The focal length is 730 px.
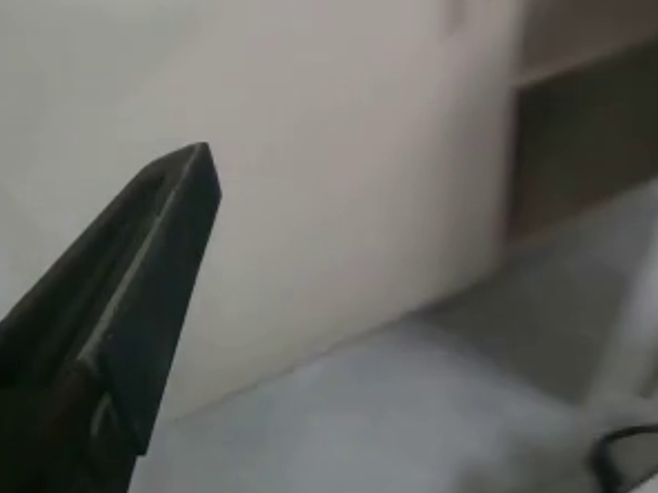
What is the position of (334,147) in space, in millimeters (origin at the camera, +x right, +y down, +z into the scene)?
(6, -80, 578)

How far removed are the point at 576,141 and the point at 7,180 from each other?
0.700 meters

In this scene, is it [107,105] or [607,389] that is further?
[607,389]

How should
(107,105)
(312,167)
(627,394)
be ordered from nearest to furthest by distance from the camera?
(107,105), (312,167), (627,394)

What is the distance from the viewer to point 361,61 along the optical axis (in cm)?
51.6

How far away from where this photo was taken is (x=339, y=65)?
0.509 metres

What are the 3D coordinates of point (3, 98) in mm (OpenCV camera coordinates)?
(-174, -81, 415)

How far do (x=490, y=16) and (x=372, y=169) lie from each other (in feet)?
0.541

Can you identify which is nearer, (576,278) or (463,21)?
(463,21)

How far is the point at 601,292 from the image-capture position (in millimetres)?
955

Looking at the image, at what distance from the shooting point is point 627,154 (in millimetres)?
905

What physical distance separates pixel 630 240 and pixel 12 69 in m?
0.842

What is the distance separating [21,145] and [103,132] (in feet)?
0.150

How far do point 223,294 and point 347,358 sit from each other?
315 millimetres

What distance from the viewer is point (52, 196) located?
497 millimetres

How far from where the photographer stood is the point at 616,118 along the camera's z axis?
93.5cm

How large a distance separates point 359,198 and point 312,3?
0.226 meters

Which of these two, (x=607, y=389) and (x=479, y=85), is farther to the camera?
(x=607, y=389)

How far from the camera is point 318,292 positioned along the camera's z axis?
74.5cm

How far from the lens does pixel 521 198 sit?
35.00 inches

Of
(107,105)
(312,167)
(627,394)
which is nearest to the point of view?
(107,105)

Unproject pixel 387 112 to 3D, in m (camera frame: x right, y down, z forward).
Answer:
(0.048, -0.108, 0.571)

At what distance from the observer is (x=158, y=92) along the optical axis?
459mm
